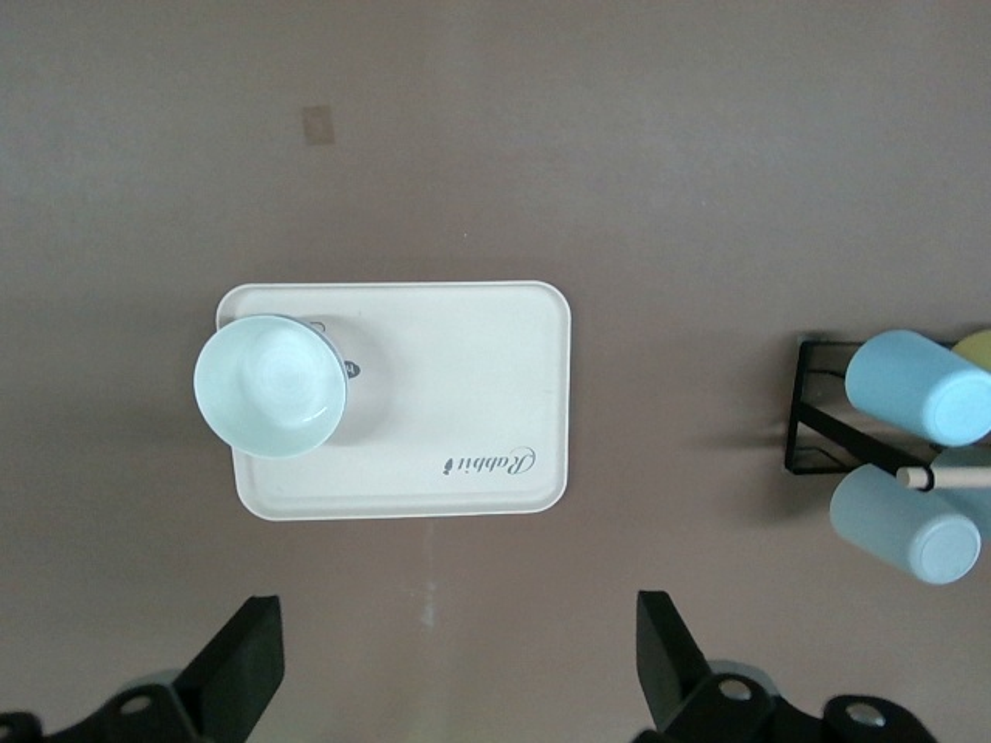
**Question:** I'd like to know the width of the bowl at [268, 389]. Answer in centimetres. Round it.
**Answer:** 12 cm

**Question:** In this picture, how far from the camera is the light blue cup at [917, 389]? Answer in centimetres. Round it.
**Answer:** 42 cm

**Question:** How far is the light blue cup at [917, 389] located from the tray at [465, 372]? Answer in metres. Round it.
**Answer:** 0.35 m

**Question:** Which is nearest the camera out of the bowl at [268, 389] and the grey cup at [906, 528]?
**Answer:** the grey cup

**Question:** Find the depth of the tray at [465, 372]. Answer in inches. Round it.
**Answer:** 21 in

